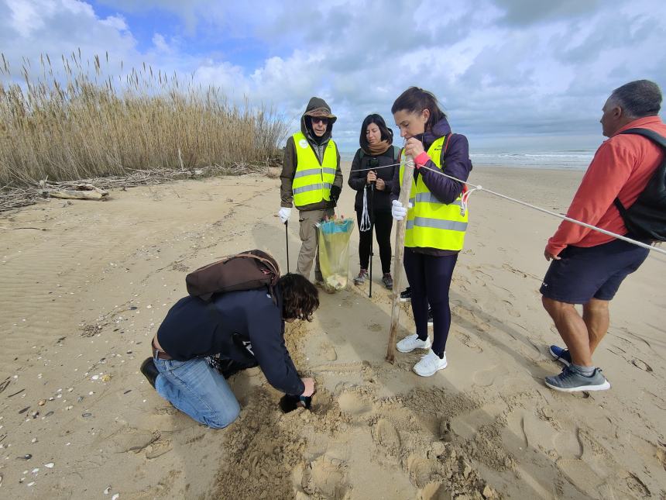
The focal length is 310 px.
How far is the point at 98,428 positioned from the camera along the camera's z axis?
77.5 inches

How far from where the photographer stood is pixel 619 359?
8.54 feet

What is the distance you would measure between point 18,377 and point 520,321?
4.36 metres

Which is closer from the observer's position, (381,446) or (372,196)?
(381,446)

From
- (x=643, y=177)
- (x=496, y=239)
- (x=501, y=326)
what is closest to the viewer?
(x=643, y=177)

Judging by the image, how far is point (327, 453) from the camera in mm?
1804

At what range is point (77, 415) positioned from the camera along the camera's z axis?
205 cm

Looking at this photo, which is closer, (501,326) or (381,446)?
(381,446)

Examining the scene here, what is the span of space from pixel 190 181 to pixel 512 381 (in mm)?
8586

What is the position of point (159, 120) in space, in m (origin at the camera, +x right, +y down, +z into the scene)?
(-4.83, -3.59, 8.57)

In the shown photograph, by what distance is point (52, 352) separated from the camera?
2.61 meters

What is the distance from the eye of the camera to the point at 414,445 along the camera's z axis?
6.05 ft

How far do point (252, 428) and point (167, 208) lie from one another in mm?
5582

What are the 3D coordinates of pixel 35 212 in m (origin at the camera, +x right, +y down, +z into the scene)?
(-5.25, -0.66, 5.44)

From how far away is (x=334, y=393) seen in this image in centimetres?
224

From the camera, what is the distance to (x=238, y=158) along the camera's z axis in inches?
424

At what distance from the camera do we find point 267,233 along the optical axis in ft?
18.0

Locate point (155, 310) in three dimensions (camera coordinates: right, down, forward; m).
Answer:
(-1.84, 0.62, 3.19)

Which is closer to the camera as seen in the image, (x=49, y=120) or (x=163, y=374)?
(x=163, y=374)

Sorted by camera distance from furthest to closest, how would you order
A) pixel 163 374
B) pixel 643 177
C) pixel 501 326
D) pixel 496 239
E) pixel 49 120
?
1. pixel 49 120
2. pixel 496 239
3. pixel 501 326
4. pixel 163 374
5. pixel 643 177

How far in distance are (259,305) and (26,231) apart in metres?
5.30

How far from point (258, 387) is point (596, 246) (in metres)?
2.45

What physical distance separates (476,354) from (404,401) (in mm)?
894
